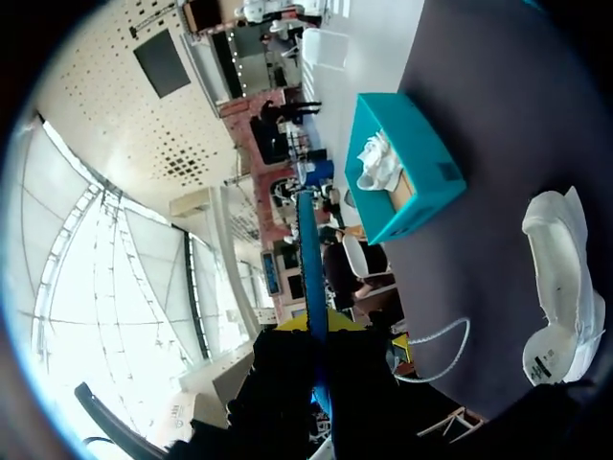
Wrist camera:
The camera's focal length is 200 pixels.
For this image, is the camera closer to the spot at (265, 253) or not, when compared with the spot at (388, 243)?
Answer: Nope.
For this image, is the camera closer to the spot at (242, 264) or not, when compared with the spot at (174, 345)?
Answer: Nope.
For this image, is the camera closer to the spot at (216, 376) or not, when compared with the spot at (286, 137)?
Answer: Yep.
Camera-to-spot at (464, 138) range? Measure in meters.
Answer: ~0.29 metres.
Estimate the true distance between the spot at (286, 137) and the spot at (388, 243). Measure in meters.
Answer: ~6.34 metres.
